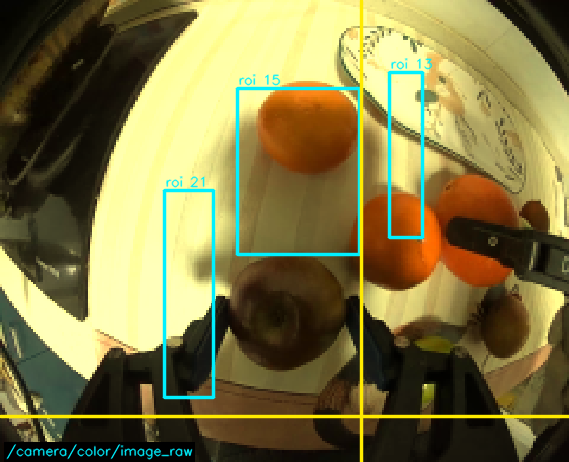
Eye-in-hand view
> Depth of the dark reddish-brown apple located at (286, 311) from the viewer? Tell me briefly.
Close to 9.2 cm.
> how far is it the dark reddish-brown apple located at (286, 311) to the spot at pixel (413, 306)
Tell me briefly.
Close to 8.1 cm.
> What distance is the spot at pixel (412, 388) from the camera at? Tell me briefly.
Somewhere near 4.8 cm.
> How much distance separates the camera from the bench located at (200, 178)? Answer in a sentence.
It's about 11.0 cm away.
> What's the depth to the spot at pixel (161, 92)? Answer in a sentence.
The spot at pixel (161, 92) sits about 11.1 cm away.
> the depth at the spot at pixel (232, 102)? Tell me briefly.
11.2 cm, roughly.
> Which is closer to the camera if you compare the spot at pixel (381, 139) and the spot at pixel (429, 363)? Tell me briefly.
The spot at pixel (429, 363), I think.
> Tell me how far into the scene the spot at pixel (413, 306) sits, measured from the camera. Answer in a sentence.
I'd estimate 11.3 cm.
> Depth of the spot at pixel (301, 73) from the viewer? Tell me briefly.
11.5 cm.
